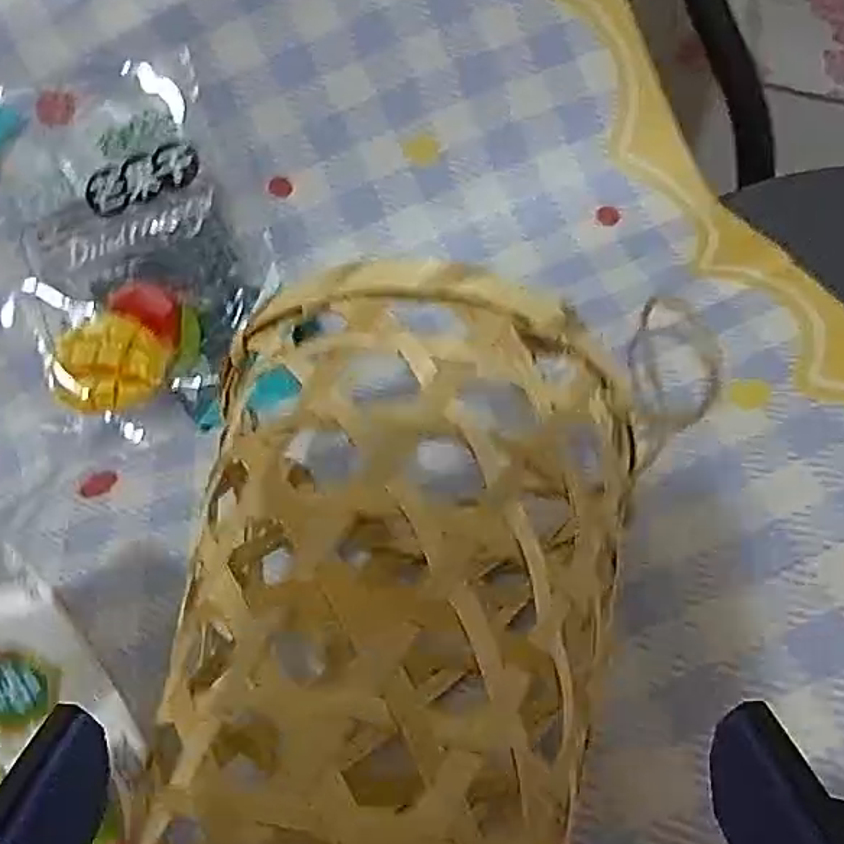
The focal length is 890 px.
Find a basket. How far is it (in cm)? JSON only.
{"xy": [359, 786], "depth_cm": 11.7}
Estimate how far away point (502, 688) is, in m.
0.12
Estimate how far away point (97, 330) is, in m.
0.30
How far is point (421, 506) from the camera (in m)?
0.13
